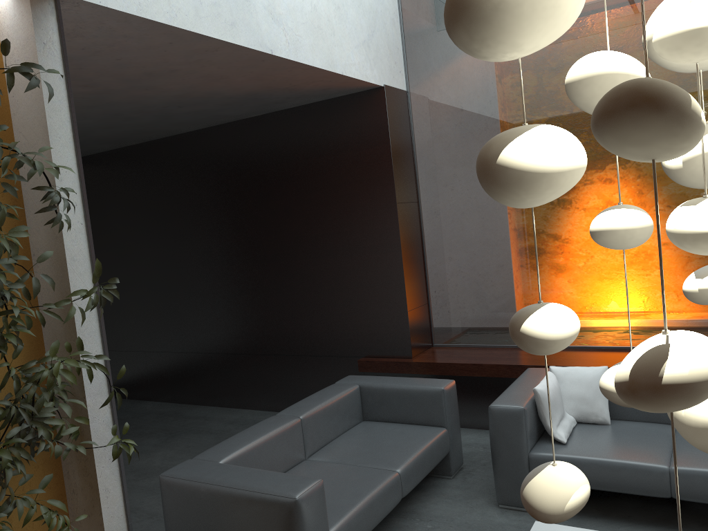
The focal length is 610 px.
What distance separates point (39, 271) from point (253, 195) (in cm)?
350

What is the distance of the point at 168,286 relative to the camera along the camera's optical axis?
693 centimetres

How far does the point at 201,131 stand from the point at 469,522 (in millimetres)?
4616

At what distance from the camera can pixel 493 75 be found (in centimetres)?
528

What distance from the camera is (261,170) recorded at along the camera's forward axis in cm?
607

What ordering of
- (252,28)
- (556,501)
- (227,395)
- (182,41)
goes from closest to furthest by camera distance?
(556,501) → (182,41) → (252,28) → (227,395)

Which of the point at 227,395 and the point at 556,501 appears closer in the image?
the point at 556,501

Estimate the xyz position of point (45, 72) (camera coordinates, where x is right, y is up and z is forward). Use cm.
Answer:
(-131, 82, 262)

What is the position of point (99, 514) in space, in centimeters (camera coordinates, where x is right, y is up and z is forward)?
(-114, -111, 274)

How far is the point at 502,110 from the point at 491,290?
157 centimetres

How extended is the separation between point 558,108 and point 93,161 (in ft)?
17.4

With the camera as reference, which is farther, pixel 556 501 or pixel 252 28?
pixel 252 28

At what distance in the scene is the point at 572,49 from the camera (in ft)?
16.2

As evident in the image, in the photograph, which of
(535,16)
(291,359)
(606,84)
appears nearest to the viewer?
(535,16)

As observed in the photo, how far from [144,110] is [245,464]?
3257 millimetres

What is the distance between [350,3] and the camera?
193 inches

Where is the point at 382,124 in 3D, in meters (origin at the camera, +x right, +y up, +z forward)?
(0.24, 1.23, 5.34)

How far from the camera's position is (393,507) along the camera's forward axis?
11.5ft

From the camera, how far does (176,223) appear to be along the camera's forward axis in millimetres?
6747

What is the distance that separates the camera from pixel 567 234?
512 cm

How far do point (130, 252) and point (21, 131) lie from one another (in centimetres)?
465

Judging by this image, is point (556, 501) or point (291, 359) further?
point (291, 359)

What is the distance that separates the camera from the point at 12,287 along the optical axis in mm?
2341
